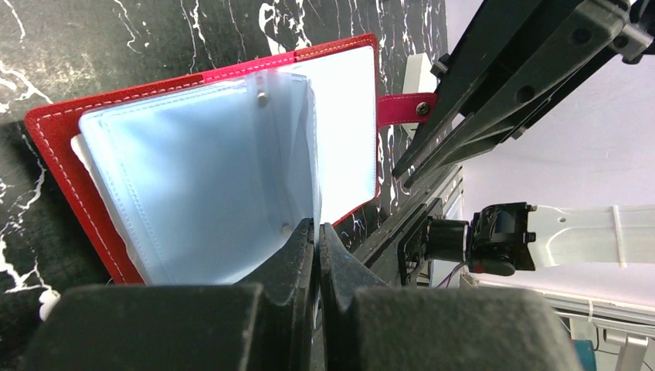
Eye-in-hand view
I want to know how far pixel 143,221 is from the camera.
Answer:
Somewhere near 11.8 centimetres.
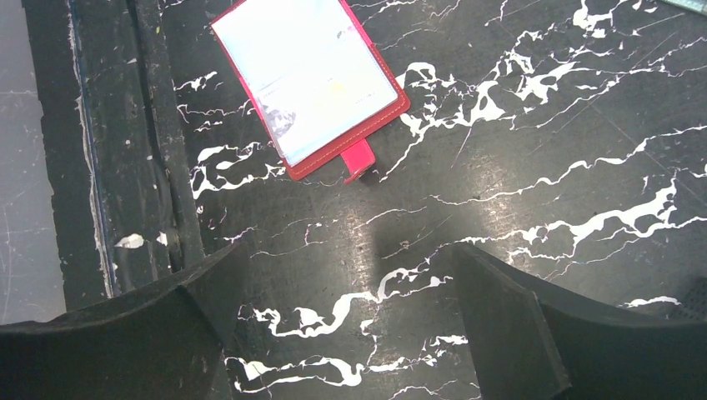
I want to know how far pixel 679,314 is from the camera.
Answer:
Somewhere near 20.9 centimetres.
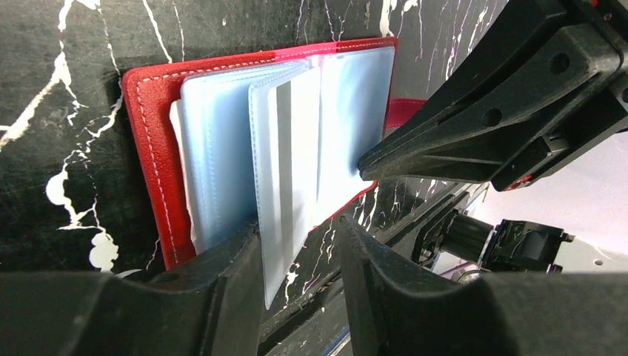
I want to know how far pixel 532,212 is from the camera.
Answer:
Somewhere near 65.5 centimetres.
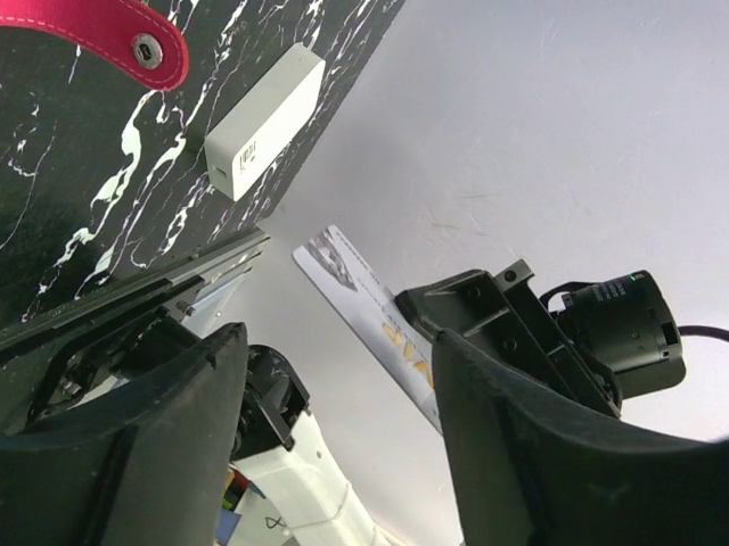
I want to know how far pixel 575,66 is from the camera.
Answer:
Somewhere near 56.2 centimetres.
